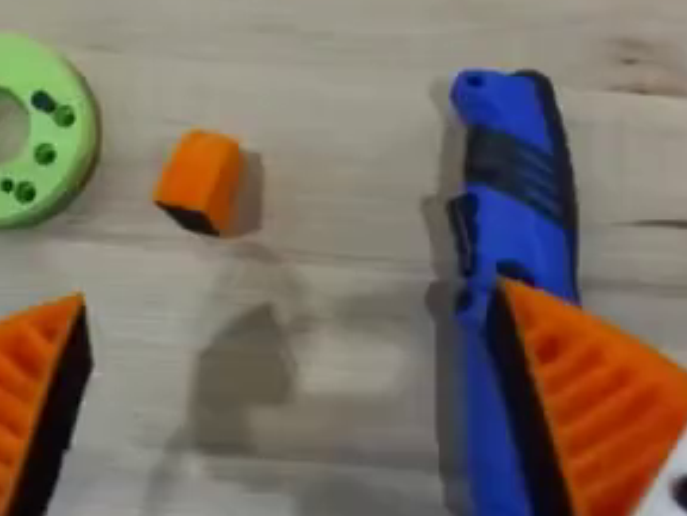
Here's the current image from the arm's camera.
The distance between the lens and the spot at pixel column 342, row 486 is 393 mm.
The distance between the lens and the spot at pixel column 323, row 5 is 413 mm.
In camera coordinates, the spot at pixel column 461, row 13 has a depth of 415 mm.
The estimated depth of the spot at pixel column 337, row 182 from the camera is 405 mm.
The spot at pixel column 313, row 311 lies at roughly 399 mm from the camera.
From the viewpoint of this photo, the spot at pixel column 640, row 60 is 417 mm away.
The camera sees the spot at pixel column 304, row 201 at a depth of 404 mm.
